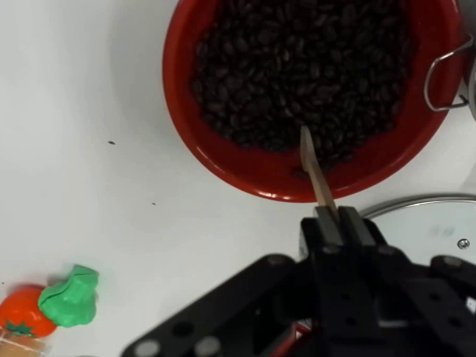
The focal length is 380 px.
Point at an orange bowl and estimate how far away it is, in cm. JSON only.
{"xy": [237, 175], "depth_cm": 26.6}
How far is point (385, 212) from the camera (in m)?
0.33
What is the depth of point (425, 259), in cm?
36.8
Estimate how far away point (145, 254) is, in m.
0.39
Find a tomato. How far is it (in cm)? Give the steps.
Pixel: (22, 307)
Edges: (15, 289), (31, 335)
Span in pixels = √((31 - 15)² + (335 - 289)²) = 49 px
True span ≈ 5.2 cm
Distance = focal length × true span / span in pixels = 380 × 5.2 / 49 = 40.3 cm
